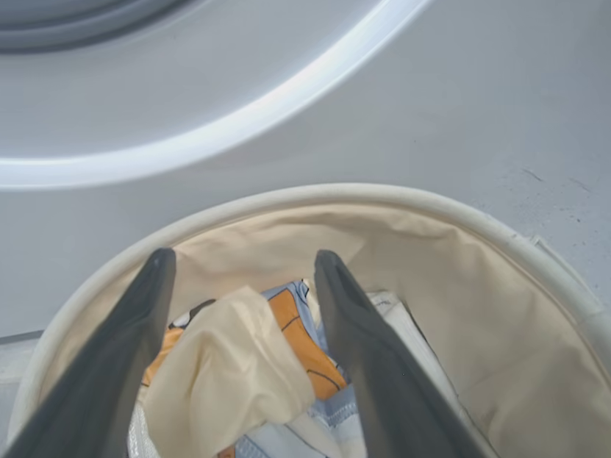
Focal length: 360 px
<question>What's the camera's distance to the spot at column 144, row 157?</question>
<answer>about 21.5 cm</answer>
<question>What distance separates the spot at column 279, row 120 from the camera?</question>
<answer>about 21.0 cm</answer>
<question>I want to know how far the spot at column 286, row 70 is from the camera.</question>
<answer>about 19.9 cm</answer>
<question>Measure how far the spot at column 279, row 120 and the spot at column 51, row 174 are from each other.</question>
<answer>about 14.4 cm</answer>
<question>In this picture, how far from the camera is the spot at column 93, row 156?</question>
<answer>about 20.9 cm</answer>
